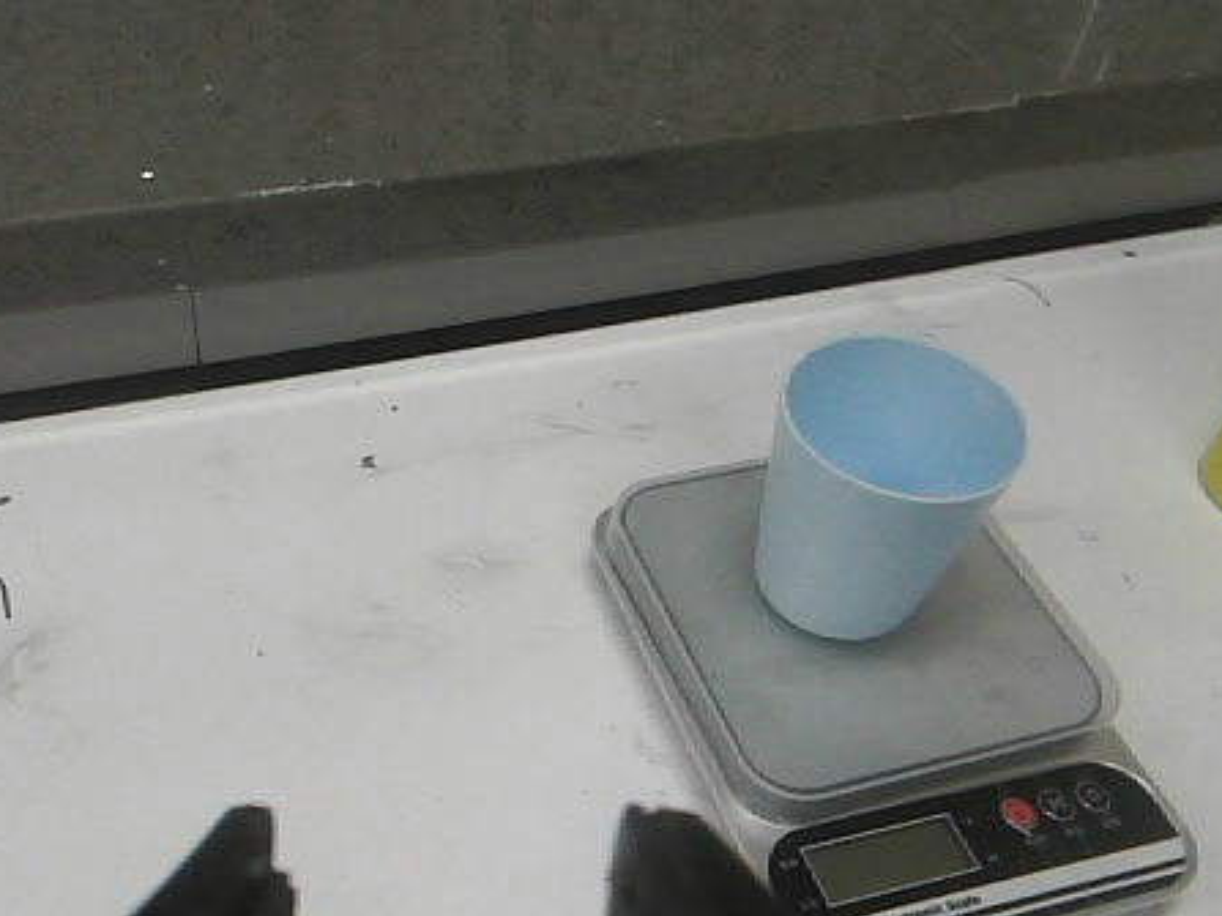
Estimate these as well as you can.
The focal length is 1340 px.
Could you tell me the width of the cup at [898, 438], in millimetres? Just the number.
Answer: 69
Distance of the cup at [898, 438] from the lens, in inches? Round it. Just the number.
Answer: 18
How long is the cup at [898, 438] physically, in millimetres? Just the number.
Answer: 100
